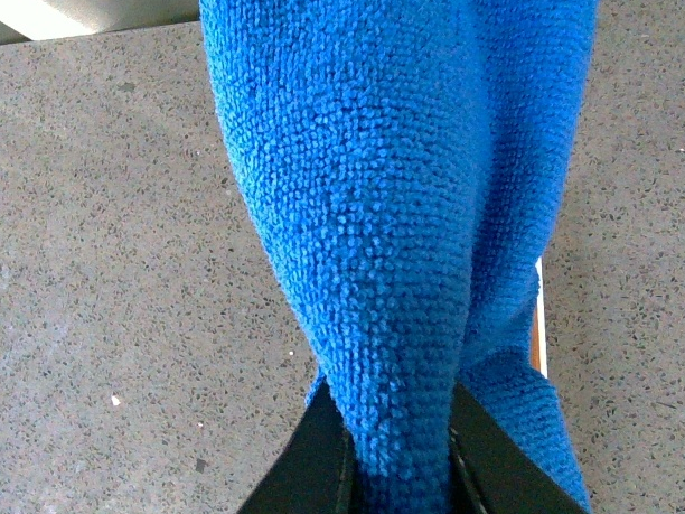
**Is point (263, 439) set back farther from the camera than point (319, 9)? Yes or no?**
yes

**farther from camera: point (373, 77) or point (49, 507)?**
point (49, 507)

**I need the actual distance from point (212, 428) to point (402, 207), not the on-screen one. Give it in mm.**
232 mm

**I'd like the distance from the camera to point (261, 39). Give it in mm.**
80 mm

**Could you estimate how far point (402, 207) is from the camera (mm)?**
68 mm

